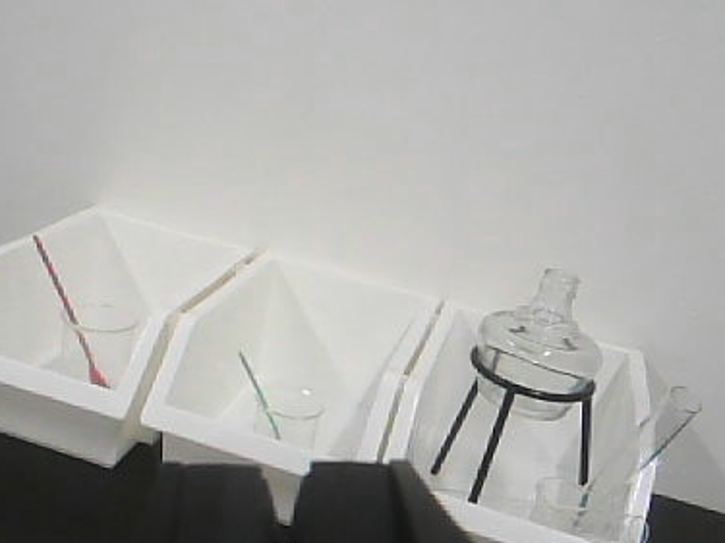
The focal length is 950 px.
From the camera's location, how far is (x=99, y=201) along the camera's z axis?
0.818 meters

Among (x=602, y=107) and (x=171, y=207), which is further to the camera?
(x=171, y=207)

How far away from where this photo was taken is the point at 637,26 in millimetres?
695

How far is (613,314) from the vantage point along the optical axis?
752mm

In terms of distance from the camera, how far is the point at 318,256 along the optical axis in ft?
2.588

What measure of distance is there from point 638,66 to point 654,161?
0.069 m

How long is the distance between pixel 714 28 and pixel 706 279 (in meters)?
0.180

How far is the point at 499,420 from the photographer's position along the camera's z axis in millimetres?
601

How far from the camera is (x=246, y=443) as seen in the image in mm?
588

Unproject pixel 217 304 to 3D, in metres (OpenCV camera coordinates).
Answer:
(-0.103, 0.023, 0.670)

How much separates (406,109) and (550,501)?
1.010 feet

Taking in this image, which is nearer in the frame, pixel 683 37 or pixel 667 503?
pixel 683 37

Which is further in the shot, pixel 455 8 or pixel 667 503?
pixel 667 503

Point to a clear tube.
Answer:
[660,428]

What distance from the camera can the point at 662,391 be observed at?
760 millimetres

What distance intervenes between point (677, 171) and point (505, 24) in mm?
164

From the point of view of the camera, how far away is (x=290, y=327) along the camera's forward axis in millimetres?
792

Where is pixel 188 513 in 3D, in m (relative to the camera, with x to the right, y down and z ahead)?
(-0.020, 0.028, 0.109)
